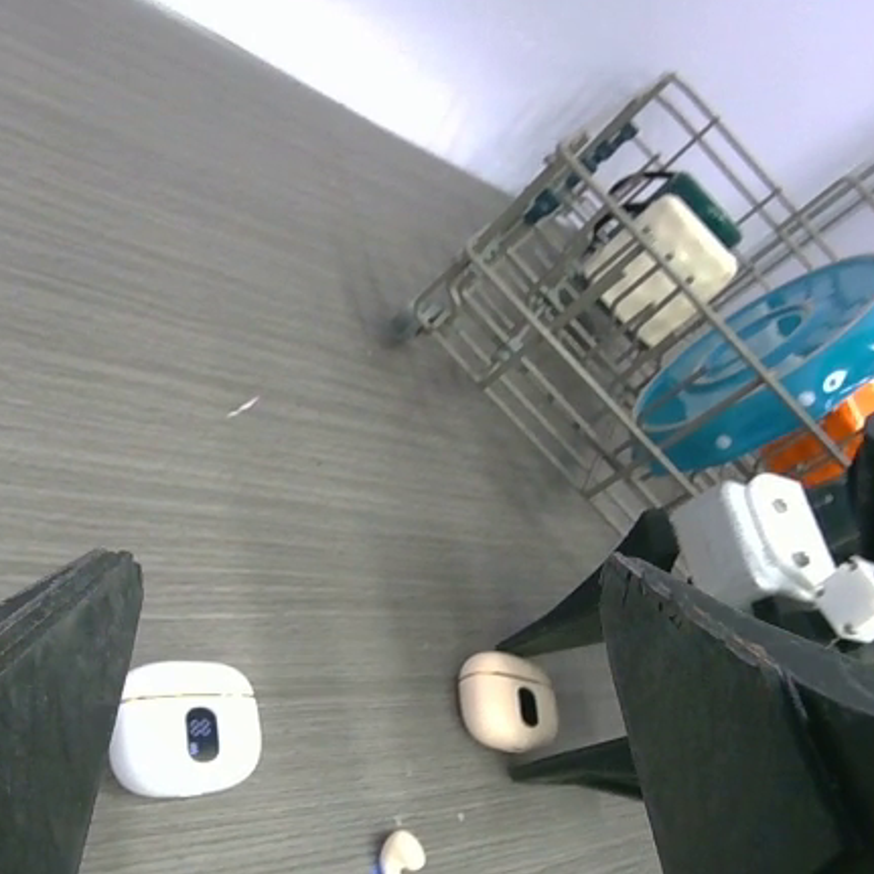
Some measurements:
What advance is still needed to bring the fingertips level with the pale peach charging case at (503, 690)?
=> The pale peach charging case at (503, 690) is 8 centimeters ahead.
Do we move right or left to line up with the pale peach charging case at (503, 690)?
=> My answer: right.
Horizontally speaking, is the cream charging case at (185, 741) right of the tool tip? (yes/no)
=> No.
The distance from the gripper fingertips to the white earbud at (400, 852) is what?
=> It's 20 centimeters.
